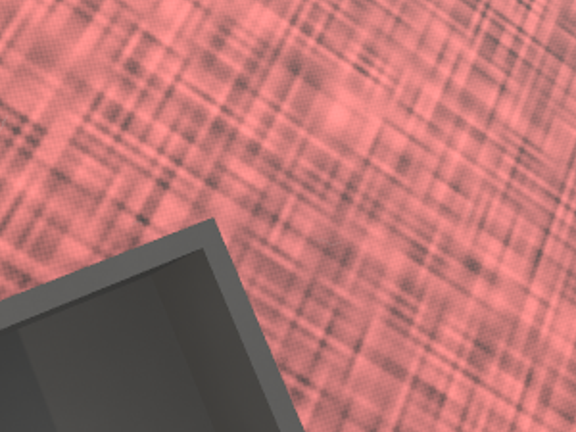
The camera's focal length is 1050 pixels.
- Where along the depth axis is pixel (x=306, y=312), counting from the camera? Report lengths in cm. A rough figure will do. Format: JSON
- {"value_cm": 30}
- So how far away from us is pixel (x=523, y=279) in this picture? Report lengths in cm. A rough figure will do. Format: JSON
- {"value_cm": 34}
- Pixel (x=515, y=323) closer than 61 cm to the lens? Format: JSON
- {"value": true}
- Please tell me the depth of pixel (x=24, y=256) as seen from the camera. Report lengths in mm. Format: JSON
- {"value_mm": 268}
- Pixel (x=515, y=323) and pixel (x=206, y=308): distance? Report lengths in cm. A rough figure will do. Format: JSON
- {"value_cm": 12}
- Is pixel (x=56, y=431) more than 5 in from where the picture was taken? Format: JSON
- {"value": true}
